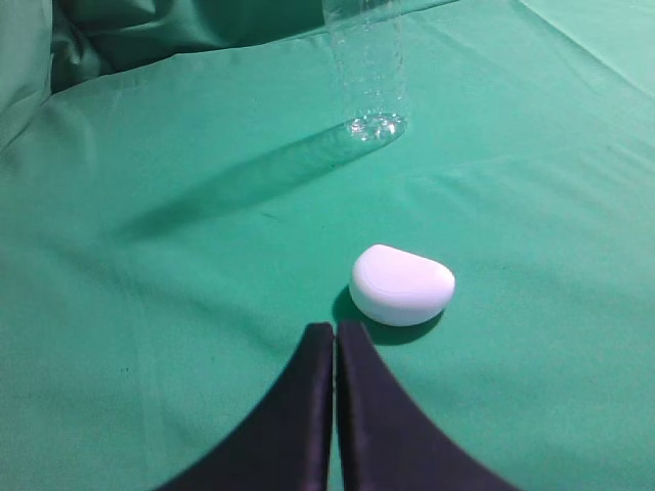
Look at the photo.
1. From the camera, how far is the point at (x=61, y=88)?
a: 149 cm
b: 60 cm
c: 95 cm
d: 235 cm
b
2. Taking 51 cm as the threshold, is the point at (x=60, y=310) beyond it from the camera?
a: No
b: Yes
a
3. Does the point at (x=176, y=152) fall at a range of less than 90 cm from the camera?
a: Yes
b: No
a
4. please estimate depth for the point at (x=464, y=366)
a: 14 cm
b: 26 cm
b
